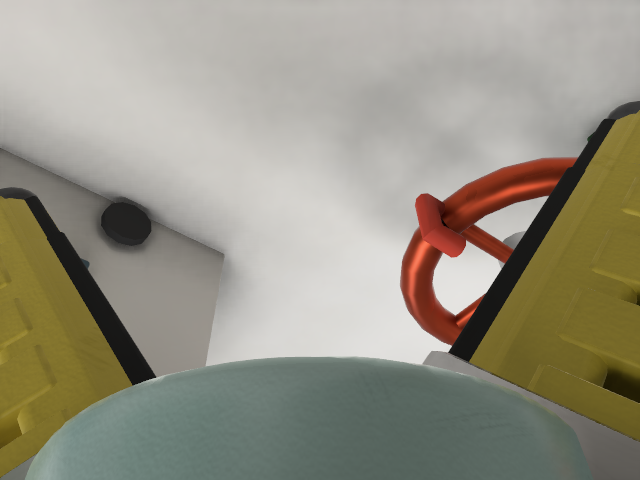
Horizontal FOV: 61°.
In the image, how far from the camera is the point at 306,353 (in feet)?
1.505

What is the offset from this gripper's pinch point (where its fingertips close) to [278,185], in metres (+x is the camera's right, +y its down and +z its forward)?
(-0.025, -0.027, 0.223)

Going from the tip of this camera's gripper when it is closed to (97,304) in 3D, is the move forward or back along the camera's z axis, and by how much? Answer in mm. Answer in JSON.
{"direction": "back", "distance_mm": 34}

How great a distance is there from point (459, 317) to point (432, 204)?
8.3 centimetres

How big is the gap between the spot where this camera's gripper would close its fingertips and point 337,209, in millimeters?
237

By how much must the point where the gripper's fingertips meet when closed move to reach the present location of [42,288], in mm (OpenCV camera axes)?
(-43, 15, -32)

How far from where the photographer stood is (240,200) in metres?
0.348

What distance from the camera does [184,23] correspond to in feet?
0.895

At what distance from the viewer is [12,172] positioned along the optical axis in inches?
12.32

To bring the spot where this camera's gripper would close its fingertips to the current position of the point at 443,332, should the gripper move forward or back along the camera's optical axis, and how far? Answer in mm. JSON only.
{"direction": "forward", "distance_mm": 160}

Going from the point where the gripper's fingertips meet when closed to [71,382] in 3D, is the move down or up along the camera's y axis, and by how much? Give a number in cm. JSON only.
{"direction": "down", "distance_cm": 2.6}

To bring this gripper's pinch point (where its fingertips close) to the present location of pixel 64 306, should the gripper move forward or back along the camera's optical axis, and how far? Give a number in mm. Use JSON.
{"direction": "back", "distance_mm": 35}

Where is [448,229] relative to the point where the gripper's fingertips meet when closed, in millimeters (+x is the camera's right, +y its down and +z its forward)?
(53, 3, 99)

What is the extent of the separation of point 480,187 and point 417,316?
0.257 ft

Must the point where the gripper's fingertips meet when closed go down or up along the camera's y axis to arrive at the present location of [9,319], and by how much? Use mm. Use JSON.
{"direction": "down", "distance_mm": 19}

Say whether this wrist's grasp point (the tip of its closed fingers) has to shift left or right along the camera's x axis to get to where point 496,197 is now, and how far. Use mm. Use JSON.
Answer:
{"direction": "right", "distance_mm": 73}

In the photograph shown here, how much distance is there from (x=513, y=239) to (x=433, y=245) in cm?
6.2

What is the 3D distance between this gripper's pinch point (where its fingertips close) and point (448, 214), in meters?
0.124

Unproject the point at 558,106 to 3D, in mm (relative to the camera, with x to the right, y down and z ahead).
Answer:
(135, -76, 306)

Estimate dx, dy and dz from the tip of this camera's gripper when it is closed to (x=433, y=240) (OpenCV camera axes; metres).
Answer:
(0.046, 0.008, 0.098)
